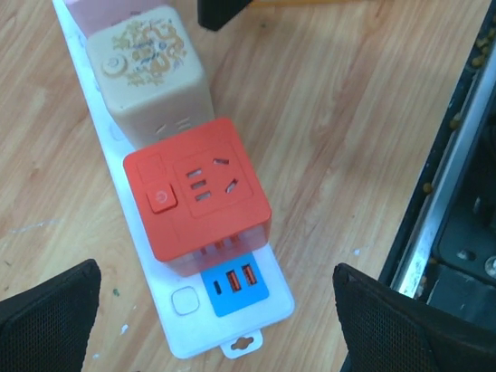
Horizontal direction the beige cube at (144, 59) must be moved in the image to align with the gripper: right.
Toward the beige cube at (144, 59), the red plug at (195, 185) must move in the image in this vertical direction: up.
The gripper is, relative to the red plug at (195, 185) in this image, on the right.
